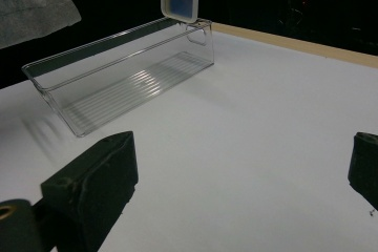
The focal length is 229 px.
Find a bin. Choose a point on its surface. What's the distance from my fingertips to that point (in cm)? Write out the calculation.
Where the fingertips would meet: pixel (239, 139), depth ≈ 11.2 cm
Bin: pixel (126, 79), depth ≈ 39.2 cm
Forward = object depth − fingertip depth = 39.2 − 11.2 = 28.0 cm
Right of the fingertips ≈ -17.3 cm
Down from the fingertips ≈ -8.6 cm
Straight-line distance = √(forward² + right² + down²) = √(28.0² + (-17.3)² + (-8.6)²) = 34.0 cm
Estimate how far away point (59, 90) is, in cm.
25.3
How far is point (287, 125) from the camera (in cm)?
27.4
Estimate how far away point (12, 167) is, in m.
0.260
